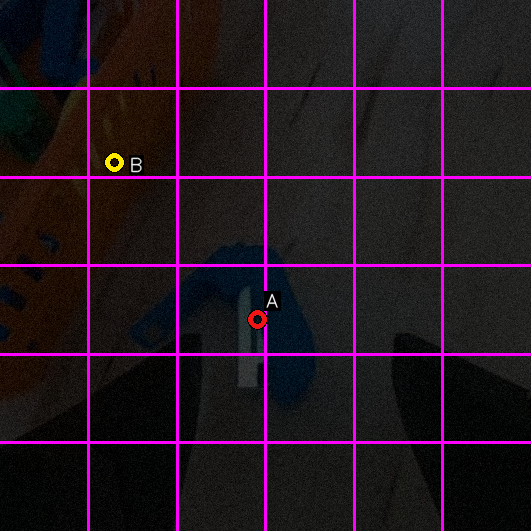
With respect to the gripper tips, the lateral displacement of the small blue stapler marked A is 1.0 cm left.
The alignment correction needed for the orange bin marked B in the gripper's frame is 4.5 cm left and 4.0 cm up.
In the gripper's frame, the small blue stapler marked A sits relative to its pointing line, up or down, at 0.4 cm up.
